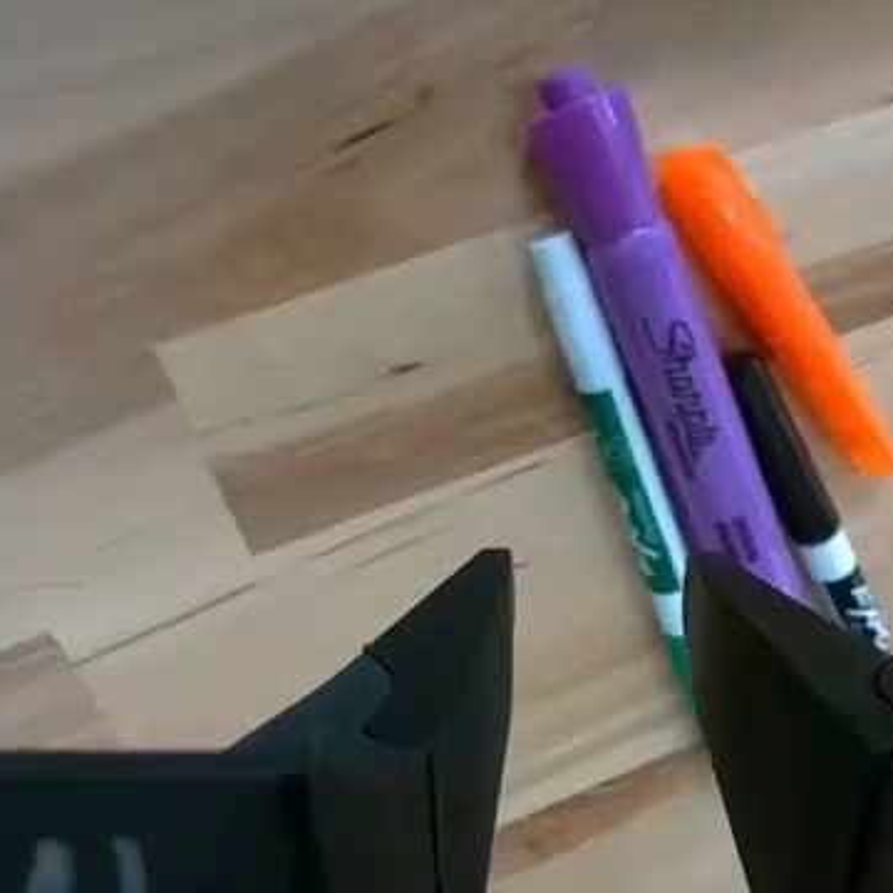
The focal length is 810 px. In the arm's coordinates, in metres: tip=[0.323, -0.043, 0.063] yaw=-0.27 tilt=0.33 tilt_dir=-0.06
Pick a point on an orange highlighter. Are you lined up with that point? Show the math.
Orange highlighter: pixel (772, 303)
Where the gripper would land: (495, 470)
Gap right in the picture ≈ 0.055 m
Gap up in the picture ≈ 0.032 m
Picture right, in the arm's axes = (cos(yaw), sin(yaw)) = (cos(-0.27), sin(-0.27)) = (0.964, -0.267)
Picture up, in the arm's axes = (-sin(yaw), cos(yaw)) = (0.267, 0.964)
Move = gap right * picture right + gap up * picture up = 0.055 * (0.964, -0.267) + 0.032 * (0.267, 0.964) = (0.062, 0.016) m
Goal = tip + move = (0.323, -0.043) + (0.062, 0.016) = (0.385, -0.027) m
Length of the move = sqrt(0.062^2 + 0.016^2) = 0.064 m
Lined up (within 0.02 m)? 0.064 >= 0.02, so no
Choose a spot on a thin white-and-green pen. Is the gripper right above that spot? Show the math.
Thin white-and-green pen: pixel (613, 460)
Where the gripper would land: (495, 470)
Gap right in the picture ≈ 0.024 m
Gap up in the picture ≈ 0.001 m
Picture right, in the arm's axes = (cos(yaw), sin(yaw)) = (cos(-0.27), sin(-0.27)) = (0.964, -0.267)
Picture up, in the arm's axes = (-sin(yaw), cos(yaw)) = (0.267, 0.964)
Move = gap right * picture right + gap up * picture up = 0.024 * (0.964, -0.267) + 0.001 * (0.267, 0.964) = (0.023, -0.005) m
Goal = tip + move = (0.323, -0.043) + (0.023, -0.005) = (0.346, -0.048) m
Length of the move = sqrt(0.023^2 + (-0.005)^2) = 0.024 m
Lined up (within 0.02 m)? 0.024 >= 0.02, so no
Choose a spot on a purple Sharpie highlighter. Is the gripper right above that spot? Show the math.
Purple Sharpie highlighter: pixel (661, 373)
Where the gripper would land: (495, 470)
Gap right in the picture ≈ 0.029 m
Gap up in the picture ≈ 0.020 m
Picture right, in the arm's axes = (cos(yaw), sin(yaw)) = (cos(-0.27), sin(-0.27)) = (0.964, -0.267)
Picture up, in the arm's axes = (-sin(yaw), cos(yaw)) = (0.267, 0.964)
Move = gap right * picture right + gap up * picture up = 0.029 * (0.964, -0.267) + 0.020 * (0.267, 0.964) = (0.033, 0.012) m
Goal = tip + move = (0.323, -0.043) + (0.033, 0.012) = (0.356, -0.031) m
Length of the move = sqrt(0.033^2 + 0.012^2) = 0.035 m
Lined up (within 0.02 m)? 0.035 >= 0.02, so no
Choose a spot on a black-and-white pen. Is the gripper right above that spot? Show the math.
Black-and-white pen: pixel (804, 519)
Where the gripper would land: (495, 470)
Gap right in the picture ≈ 0.066 m
Gap up in the picture ≈ -0.015 m
Picture right, in the arm's axes = (cos(yaw), sin(yaw)) = (cos(-0.27), sin(-0.27)) = (0.964, -0.267)
Picture up, in the arm's axes = (-sin(yaw), cos(yaw)) = (0.267, 0.964)
Move = gap right * picture right + gap up * picture up = 0.066 * (0.964, -0.267) + (-0.015) * (0.267, 0.964) = (0.060, -0.032) m
Goal = tip + move = (0.323, -0.043) + (0.060, -0.032) = (0.383, -0.075) m
Length of the move = sqrt(0.060^2 + (-0.032)^2) = 0.068 m
Lined up (within 0.02 m)? 0.068 >= 0.02, so no
